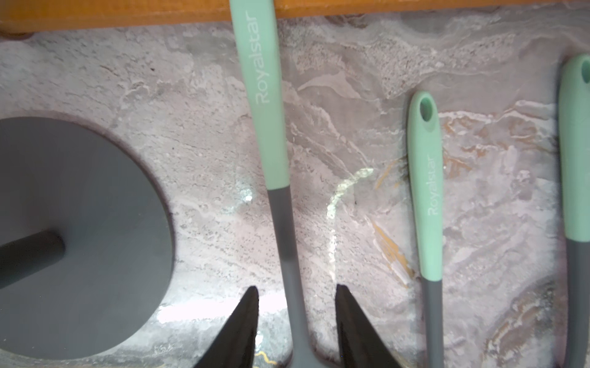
| L/R of the utensil rack @ (79, 223) w.r.t. gripper | Left. |
| L/R of the spatula @ (274, 179) w.r.t. gripper | Left. |
| fingertip plane to the spatula @ (274, 179) | 1.3 in. |
| forward gap from the fingertips along the approach axis to the utensil rack @ (79, 223) | 1.4 in. |
